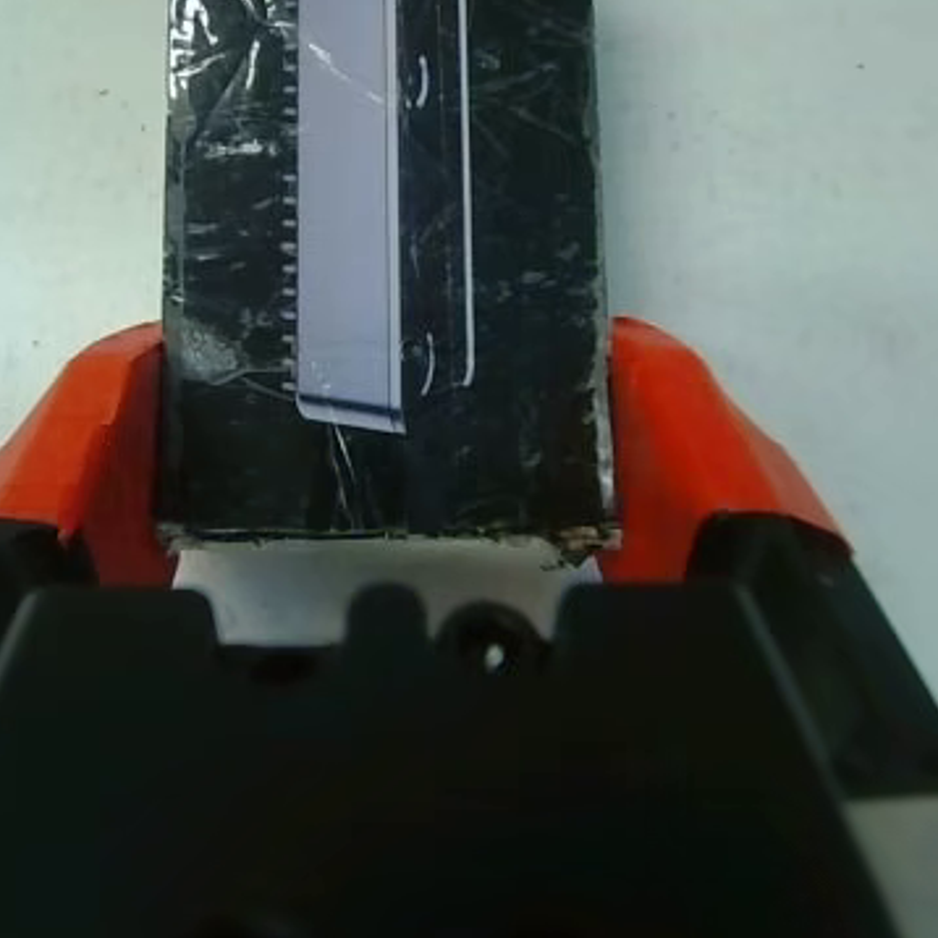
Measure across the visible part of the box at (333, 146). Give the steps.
Physical size ≈ 5.8 cm
Edges: (168, 143), (595, 152)
Size in the image = √((595 - 168)² + (152 - 143)²) = 427 px
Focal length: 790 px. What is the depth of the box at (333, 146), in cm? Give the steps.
Distance from the camera = focal length × physical size / size in the image = 790 × 5.8 / 427 = 10.7 cm
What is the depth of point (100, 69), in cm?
16.2
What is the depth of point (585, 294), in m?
0.10
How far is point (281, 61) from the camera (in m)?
0.11
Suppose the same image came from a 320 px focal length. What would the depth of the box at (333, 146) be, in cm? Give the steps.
Distance from the camera = focal length × physical size / size in the image = 320 × 5.8 / 427 = 4.3 cm
